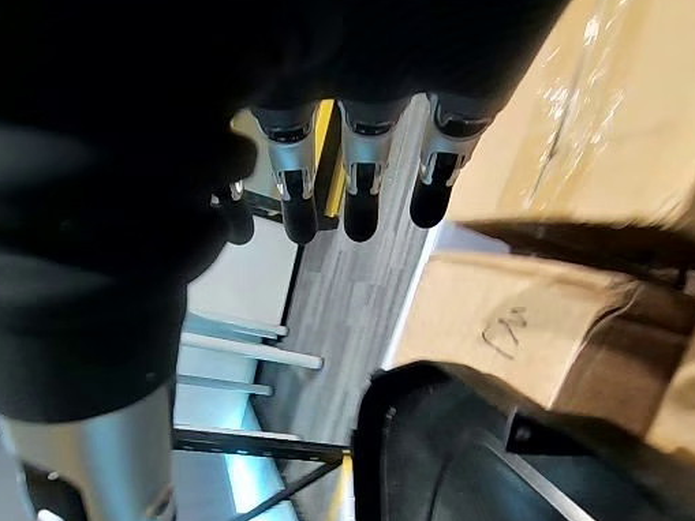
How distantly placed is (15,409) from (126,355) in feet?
0.056

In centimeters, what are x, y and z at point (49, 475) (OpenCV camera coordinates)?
(-4.8, 3.5, 6.2)

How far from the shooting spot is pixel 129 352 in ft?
0.193

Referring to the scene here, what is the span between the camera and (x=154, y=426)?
6.9 cm

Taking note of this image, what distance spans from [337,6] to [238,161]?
24 mm

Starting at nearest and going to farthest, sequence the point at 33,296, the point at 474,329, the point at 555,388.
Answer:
the point at 33,296
the point at 555,388
the point at 474,329

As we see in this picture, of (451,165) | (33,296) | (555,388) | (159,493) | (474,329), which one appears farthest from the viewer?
(474,329)

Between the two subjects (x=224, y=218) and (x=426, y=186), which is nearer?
(x=224, y=218)

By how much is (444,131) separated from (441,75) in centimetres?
3.9

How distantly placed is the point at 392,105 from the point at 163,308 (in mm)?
68

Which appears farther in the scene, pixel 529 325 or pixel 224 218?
pixel 529 325

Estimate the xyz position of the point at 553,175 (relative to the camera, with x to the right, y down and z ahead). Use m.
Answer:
(0.101, -0.041, 0.213)

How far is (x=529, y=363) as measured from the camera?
0.202 meters

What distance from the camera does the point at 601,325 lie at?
186 mm

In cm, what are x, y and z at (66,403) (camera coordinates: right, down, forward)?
(-4.1, 2.1, 5.7)

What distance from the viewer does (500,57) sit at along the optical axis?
0.223ft

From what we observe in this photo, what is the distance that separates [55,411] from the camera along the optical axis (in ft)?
0.186

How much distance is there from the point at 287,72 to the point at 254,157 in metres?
0.013

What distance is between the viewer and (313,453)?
848mm

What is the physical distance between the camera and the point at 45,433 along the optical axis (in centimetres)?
5.8

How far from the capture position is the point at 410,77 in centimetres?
7.0

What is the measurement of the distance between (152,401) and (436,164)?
3.98 inches

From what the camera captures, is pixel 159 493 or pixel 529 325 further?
pixel 529 325
